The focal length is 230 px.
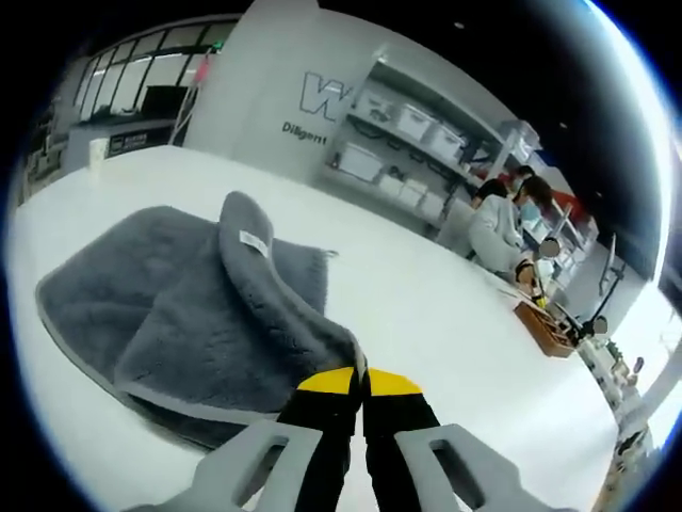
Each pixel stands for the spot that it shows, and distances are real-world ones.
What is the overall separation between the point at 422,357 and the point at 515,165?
8.818 ft

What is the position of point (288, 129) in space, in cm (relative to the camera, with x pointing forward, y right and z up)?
(202.3, -70.6, 146.1)

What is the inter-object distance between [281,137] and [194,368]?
250.4 centimetres

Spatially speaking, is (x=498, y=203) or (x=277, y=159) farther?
(x=277, y=159)

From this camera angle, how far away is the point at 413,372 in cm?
26.7

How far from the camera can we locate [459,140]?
5.318 ft

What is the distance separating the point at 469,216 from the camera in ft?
4.13

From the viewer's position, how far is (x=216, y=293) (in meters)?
0.21

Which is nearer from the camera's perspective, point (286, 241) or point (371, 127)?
point (286, 241)

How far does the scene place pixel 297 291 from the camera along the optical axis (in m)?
0.29

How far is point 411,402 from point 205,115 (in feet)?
9.23

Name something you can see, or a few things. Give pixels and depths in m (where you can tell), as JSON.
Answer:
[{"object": "wooden box", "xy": [546, 328]}, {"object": "towel", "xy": [182, 309], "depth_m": 0.180}, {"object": "white label", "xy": [254, 242], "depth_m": 0.257}]

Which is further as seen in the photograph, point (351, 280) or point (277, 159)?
point (277, 159)

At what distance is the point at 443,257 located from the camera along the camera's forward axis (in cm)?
83.2

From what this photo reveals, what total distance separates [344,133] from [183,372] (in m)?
2.49

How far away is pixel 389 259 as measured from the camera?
55.3 cm

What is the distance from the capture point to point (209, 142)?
183.0 centimetres

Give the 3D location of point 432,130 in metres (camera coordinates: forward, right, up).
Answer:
(1.634, 0.685, 1.186)
